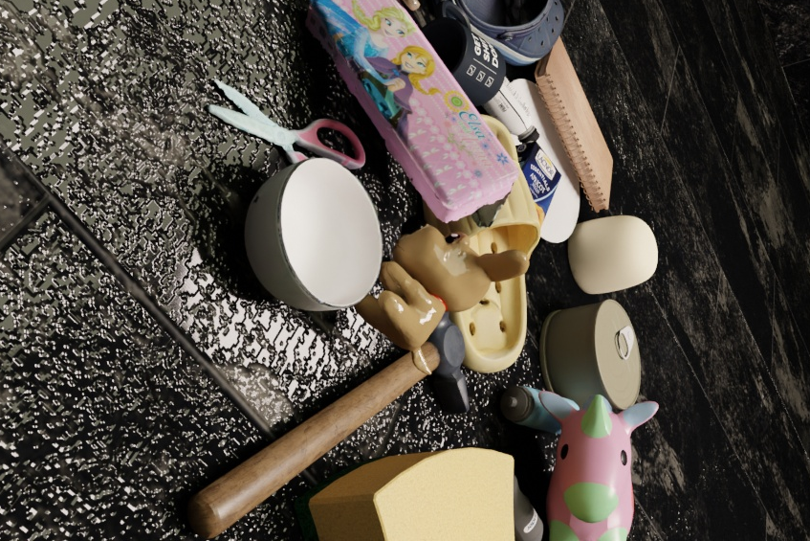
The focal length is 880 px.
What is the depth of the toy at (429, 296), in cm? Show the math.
Edge pixels: (524, 253), (415, 368)
Actual size parallel to the image plane ~ 12.8 cm
Apparent size = sqrt((524 - 415)**2 + (368 - 253)**2) = 158 px
Distance from the camera = focal length * actual size / apparent size = 880 * 12.8 / 158 = 71.3 cm
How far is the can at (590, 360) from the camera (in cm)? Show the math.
Edge pixels: (612, 299), (613, 407)
Actual size parallel to the image plane ~ 12.8 cm
Apparent size = sqrt((613 - 612)**2 + (407 - 299)**2) = 108 px
Distance from the camera = focal length * actual size / apparent size = 880 * 12.8 / 108 = 104.3 cm
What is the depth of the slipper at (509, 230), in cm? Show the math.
Edge pixels: (478, 114), (494, 372)
Actual size parallel to the image plane ~ 25.3 cm
Apparent size = sqrt((494 - 478)**2 + (372 - 114)**2) = 258 px
Distance from the camera = focal length * actual size / apparent size = 880 * 25.3 / 258 = 86.3 cm
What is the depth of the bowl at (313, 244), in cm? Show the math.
Edge pixels: (316, 157), (315, 311)
Actual size parallel to the image plane ~ 11.6 cm
Apparent size = sqrt((316 - 315)**2 + (311 - 157)**2) = 154 px
Distance from the camera = focal length * actual size / apparent size = 880 * 11.6 / 154 = 66.3 cm
